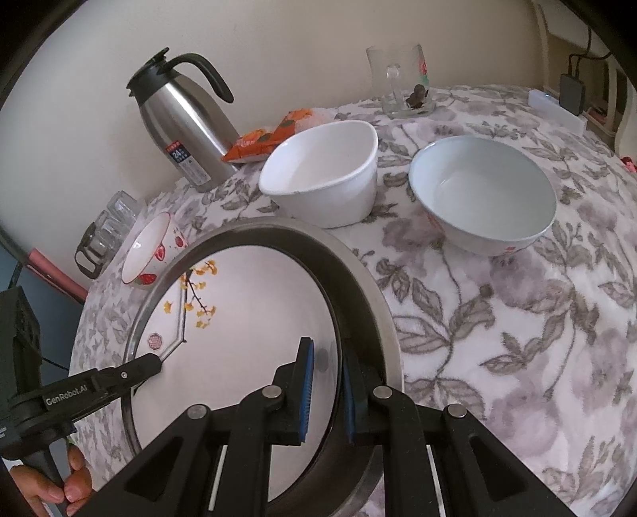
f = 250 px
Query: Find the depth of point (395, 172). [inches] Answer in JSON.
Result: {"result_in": 9}
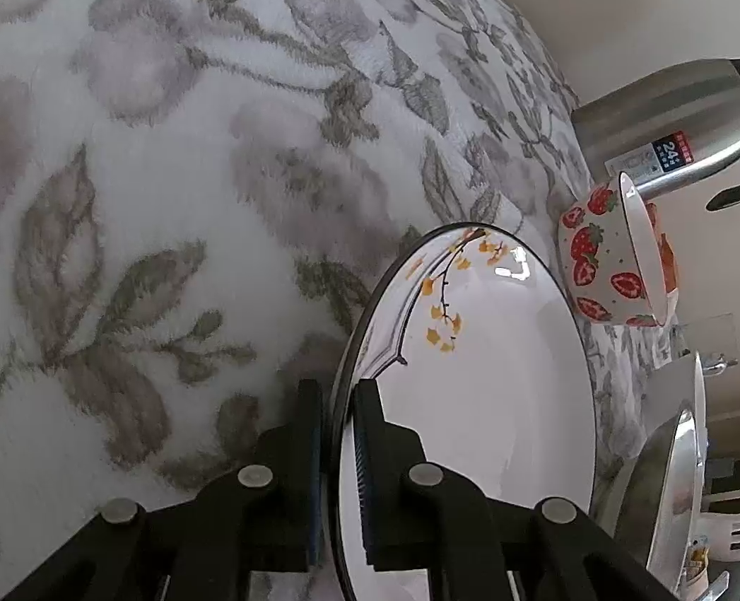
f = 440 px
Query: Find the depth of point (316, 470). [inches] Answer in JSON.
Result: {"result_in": 3}
